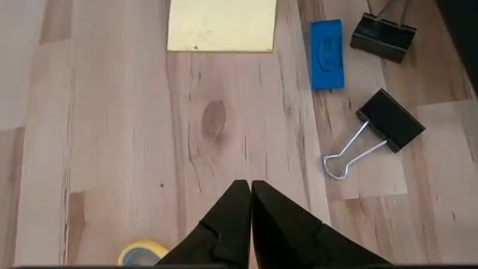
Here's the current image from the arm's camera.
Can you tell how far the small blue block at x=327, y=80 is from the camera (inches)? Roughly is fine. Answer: 8 in
